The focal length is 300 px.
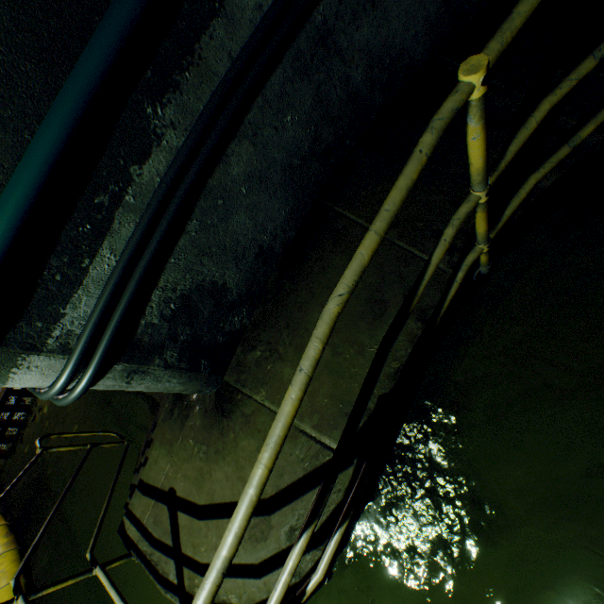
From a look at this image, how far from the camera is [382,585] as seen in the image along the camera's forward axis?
7.80 feet

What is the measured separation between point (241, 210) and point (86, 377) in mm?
1375

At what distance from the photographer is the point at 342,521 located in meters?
1.50

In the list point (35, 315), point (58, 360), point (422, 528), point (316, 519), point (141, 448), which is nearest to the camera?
point (316, 519)

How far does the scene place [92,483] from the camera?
4.59 metres

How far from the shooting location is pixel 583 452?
2.03m

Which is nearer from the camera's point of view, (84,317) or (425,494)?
(84,317)

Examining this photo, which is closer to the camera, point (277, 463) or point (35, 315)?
point (35, 315)

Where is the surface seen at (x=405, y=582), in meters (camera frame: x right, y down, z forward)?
(0.79, 2.15, 2.31)

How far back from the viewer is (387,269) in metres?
2.08

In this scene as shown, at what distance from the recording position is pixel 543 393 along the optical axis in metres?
2.23

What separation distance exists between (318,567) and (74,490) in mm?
5195

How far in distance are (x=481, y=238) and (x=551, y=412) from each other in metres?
1.60

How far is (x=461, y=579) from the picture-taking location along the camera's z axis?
2.15 metres

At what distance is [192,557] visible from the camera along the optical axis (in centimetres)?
219

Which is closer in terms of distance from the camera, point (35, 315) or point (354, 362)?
point (35, 315)

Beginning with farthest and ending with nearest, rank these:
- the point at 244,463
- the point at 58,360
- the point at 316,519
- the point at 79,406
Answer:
the point at 79,406 → the point at 244,463 → the point at 58,360 → the point at 316,519

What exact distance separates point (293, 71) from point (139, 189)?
1.22 m

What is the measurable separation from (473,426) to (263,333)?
1.82 meters

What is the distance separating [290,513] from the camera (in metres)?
1.92

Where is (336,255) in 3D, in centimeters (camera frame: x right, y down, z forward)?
(27, -36, 234)

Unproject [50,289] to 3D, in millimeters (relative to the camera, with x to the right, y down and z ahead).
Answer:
(-1205, -61, 1447)

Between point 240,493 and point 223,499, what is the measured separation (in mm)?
168
